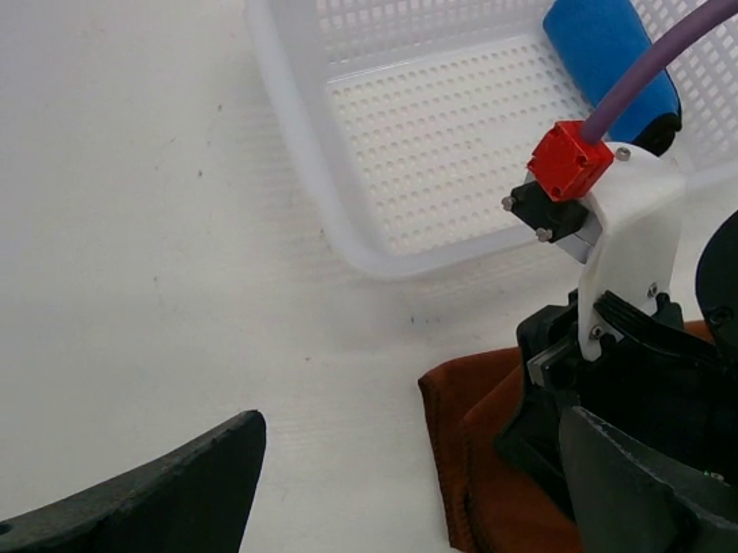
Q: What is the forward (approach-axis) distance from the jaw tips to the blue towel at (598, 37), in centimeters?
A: Approx. 37.3 cm.
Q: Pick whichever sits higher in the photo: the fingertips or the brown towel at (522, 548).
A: In the photo, the fingertips appear higher than the brown towel at (522, 548).
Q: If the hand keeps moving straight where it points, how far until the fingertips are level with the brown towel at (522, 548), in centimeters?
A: Something like 3.6 cm.
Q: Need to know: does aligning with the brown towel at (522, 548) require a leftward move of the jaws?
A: Nope
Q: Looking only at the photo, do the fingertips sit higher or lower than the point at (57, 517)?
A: The fingertips are higher in the photo.
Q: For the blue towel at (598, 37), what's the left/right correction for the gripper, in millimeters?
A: 136 mm right to line up with the blue towel at (598, 37).
